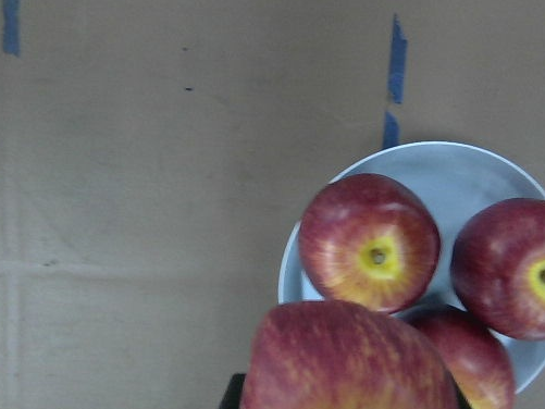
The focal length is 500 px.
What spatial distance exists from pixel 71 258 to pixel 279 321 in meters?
0.237

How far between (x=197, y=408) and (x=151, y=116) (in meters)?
0.194

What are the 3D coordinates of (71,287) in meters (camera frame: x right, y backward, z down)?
(-0.130, -0.334, 0.054)

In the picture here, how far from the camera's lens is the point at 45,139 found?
323 mm

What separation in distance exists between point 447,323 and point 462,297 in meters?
0.018

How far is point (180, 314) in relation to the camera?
33.3 cm

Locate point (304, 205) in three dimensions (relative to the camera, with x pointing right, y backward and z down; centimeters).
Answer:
(2.0, -32.1, 0.0)

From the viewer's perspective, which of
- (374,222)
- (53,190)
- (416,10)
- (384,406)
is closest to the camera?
(384,406)

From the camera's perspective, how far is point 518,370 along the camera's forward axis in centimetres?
30.6

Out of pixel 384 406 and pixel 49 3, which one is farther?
pixel 49 3

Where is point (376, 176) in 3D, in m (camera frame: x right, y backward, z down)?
(0.056, -0.269, -0.015)

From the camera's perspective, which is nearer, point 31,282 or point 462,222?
point 462,222

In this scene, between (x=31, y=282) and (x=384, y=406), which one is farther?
(x=31, y=282)

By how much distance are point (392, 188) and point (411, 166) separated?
0.172 feet

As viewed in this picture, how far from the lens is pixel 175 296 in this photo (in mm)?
332

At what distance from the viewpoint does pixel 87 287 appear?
0.333m

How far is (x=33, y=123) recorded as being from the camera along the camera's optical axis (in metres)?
0.322

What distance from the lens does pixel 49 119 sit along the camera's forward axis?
322 mm

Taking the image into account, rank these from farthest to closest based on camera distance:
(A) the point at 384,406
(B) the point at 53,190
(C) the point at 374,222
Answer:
(B) the point at 53,190 > (C) the point at 374,222 > (A) the point at 384,406

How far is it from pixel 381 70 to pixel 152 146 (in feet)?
0.492

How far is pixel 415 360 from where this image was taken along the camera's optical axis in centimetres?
11.7

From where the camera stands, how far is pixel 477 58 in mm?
306

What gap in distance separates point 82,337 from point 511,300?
0.870 ft
